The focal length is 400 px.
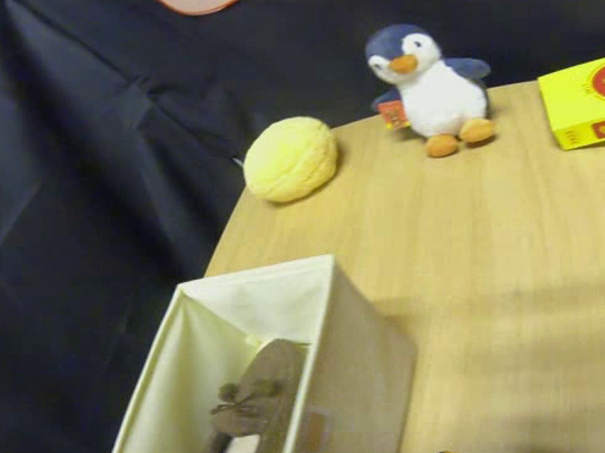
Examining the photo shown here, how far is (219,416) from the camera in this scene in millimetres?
356

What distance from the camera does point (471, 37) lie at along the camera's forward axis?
60.4 cm

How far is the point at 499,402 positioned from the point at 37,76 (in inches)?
46.51

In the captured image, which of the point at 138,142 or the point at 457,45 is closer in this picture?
the point at 457,45

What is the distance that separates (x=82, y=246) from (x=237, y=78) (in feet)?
1.888

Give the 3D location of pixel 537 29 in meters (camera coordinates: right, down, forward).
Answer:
(0.383, -0.421, 0.527)

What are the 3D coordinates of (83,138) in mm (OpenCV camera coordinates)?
(-555, -285, 905)

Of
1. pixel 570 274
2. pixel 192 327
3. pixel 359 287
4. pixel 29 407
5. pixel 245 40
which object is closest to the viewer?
pixel 570 274

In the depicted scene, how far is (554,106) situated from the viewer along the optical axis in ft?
1.436

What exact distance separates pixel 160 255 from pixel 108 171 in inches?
11.54

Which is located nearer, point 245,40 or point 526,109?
point 526,109

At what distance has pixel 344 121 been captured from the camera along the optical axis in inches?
36.00

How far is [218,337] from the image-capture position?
414 millimetres

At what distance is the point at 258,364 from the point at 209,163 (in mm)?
813

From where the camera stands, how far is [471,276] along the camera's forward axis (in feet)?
1.286

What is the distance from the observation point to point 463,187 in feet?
1.591

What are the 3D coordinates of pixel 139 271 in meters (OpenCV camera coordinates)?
(-0.406, 0.114, 0.938)

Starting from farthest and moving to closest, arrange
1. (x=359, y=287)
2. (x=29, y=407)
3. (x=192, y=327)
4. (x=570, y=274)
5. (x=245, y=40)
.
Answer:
(x=245, y=40) → (x=29, y=407) → (x=359, y=287) → (x=192, y=327) → (x=570, y=274)

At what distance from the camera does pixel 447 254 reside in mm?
430

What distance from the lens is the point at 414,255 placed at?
1.494 ft

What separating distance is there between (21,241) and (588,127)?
1026mm

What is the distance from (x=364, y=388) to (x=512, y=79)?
2.236 ft

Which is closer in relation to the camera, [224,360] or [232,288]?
[232,288]
